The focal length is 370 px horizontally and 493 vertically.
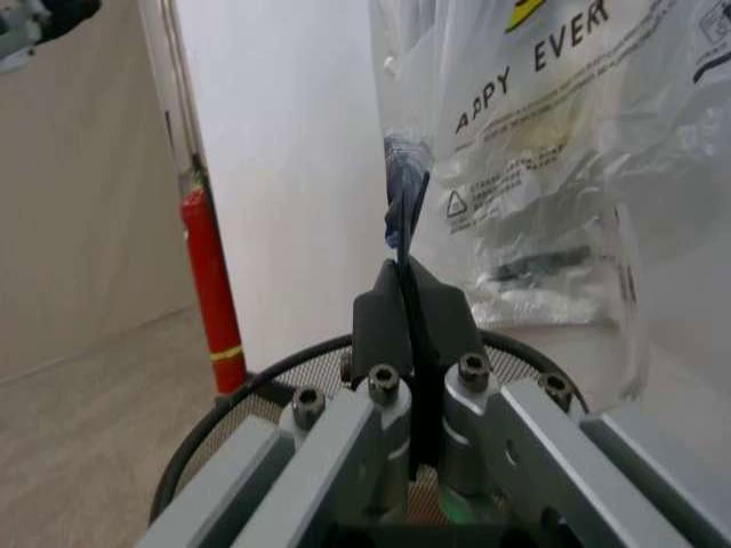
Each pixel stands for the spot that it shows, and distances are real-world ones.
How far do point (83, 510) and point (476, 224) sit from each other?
2.659 ft

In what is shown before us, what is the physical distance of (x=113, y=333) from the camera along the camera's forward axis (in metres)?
1.96

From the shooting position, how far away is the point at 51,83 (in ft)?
5.69

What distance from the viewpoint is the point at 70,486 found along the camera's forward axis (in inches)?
30.88

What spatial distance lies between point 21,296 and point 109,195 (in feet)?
1.68

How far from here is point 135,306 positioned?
2.02 m

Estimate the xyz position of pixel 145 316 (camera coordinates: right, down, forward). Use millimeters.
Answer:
(-1194, 166, 2052)

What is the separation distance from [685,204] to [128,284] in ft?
7.46

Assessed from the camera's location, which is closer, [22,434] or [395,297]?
[395,297]

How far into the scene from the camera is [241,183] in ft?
2.72

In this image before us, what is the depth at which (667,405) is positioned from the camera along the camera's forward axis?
0.38 meters

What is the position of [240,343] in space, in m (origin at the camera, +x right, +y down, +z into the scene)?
(-0.327, 0.135, 1.010)

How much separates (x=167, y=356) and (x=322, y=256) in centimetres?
102.2

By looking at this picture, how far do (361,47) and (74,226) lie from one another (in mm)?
1913

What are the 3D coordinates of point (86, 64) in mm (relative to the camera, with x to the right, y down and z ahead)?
(-1357, -788, 1820)

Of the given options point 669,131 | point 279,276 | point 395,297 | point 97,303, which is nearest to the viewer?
point 395,297

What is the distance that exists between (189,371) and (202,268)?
39.3 cm

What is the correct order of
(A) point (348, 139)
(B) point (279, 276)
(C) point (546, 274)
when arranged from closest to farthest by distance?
(C) point (546, 274) → (A) point (348, 139) → (B) point (279, 276)

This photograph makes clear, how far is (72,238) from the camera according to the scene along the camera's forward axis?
1821 millimetres

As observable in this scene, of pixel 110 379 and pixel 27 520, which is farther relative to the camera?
pixel 110 379

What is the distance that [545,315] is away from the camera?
0.44 metres

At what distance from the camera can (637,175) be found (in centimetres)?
35.4

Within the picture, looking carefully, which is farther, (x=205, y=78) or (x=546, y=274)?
(x=205, y=78)
